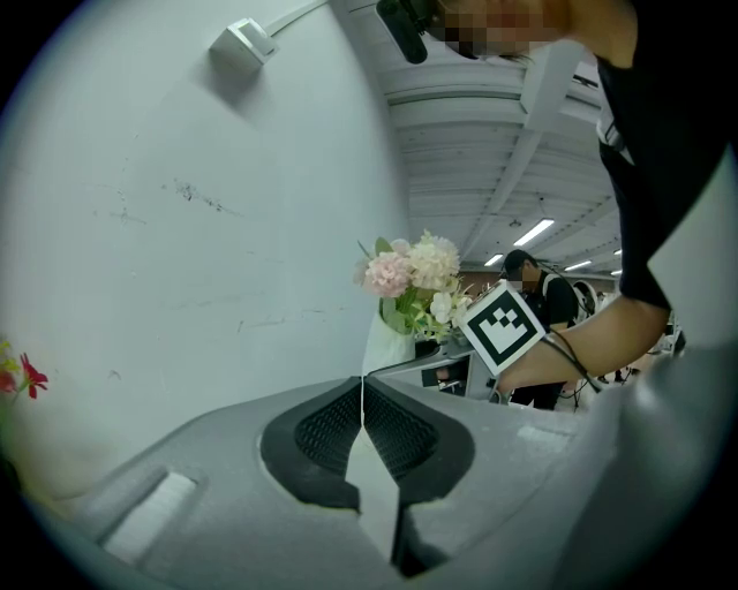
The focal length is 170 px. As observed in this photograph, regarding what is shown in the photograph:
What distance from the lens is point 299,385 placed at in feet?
1.00

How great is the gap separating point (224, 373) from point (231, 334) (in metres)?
0.05

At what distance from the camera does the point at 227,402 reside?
170 mm

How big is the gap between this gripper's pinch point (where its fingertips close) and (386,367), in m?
0.09

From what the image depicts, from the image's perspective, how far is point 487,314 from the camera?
0.14m

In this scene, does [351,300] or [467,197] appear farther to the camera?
[467,197]

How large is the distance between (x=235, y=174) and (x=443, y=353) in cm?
34.3

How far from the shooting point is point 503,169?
5.022 feet

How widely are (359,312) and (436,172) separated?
7.223 feet

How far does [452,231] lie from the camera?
342.0cm

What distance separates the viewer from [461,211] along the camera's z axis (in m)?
2.63

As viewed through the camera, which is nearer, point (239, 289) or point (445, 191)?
point (239, 289)

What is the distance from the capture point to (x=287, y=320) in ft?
0.94

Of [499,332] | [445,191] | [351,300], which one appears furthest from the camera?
[445,191]

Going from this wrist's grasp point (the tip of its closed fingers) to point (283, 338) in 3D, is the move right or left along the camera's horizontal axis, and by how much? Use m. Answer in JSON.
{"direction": "left", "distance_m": 0.152}

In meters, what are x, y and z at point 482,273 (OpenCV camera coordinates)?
(3.426, -0.551, 4.604)

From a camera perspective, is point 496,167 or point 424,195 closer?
point 496,167

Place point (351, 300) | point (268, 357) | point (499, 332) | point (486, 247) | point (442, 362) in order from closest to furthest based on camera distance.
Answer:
point (499, 332)
point (442, 362)
point (268, 357)
point (351, 300)
point (486, 247)

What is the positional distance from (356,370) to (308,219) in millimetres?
491

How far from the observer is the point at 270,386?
24.2 centimetres

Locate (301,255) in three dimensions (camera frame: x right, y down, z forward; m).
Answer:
(-0.126, -0.072, 0.320)

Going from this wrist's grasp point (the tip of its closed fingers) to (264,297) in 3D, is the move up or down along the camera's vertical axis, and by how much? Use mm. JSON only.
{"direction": "up", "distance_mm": 45}

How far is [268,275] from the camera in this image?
248 millimetres

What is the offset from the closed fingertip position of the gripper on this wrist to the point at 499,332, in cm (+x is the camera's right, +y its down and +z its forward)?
(11.0, -1.7, 2.1)

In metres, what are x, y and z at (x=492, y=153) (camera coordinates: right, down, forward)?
(1.375, -1.516, 1.350)

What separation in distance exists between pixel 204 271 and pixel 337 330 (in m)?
0.34

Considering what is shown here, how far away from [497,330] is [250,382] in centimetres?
31.1
